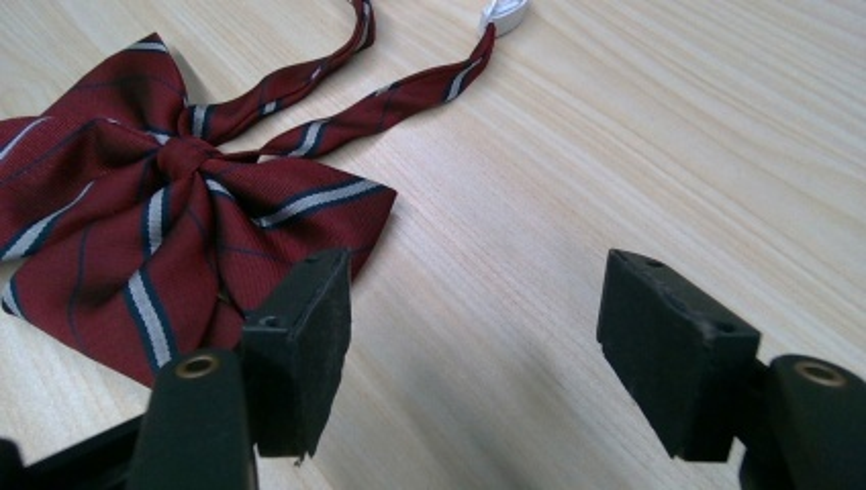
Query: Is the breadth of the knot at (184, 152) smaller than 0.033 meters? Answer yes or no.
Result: yes
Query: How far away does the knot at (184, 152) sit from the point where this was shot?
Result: 0.14 meters
